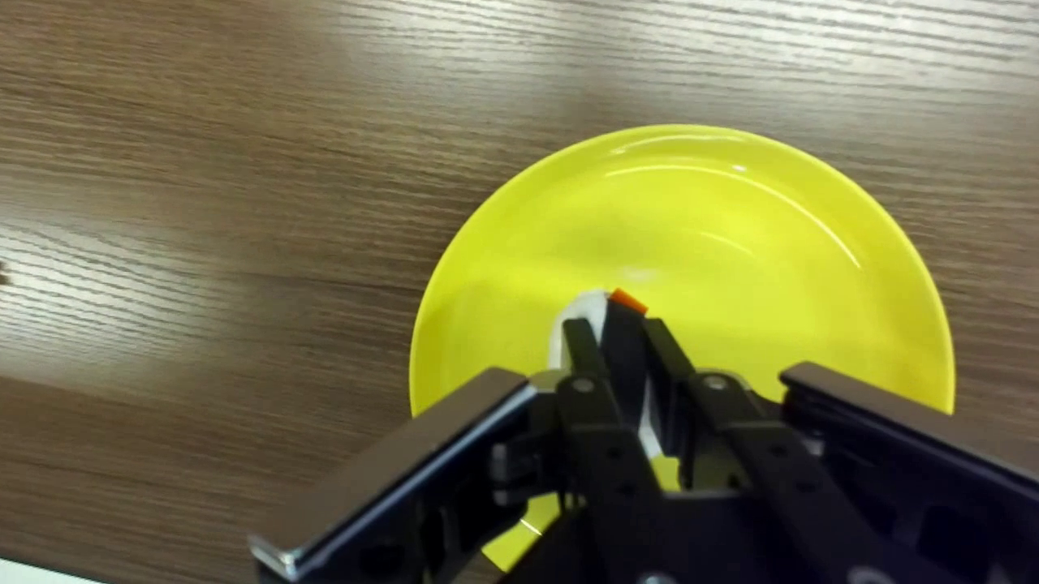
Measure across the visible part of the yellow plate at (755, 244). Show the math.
Physical span: about 16.4 cm
Edges: (433, 271), (926, 268)
Apparent span = sqrt((926 - 433)^2 + (271 - 268)^2) = 493 px
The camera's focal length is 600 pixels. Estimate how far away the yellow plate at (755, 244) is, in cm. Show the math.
Distance from the camera = focal length * physical span / apparent span = 600 * 16.4 / 493 = 20.0 cm
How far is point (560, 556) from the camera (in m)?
0.09
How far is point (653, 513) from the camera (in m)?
0.09
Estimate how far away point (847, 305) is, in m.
0.21
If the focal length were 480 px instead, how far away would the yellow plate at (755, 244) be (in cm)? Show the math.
Distance from the camera = focal length * physical span / apparent span = 480 * 16.4 / 493 = 16.0 cm
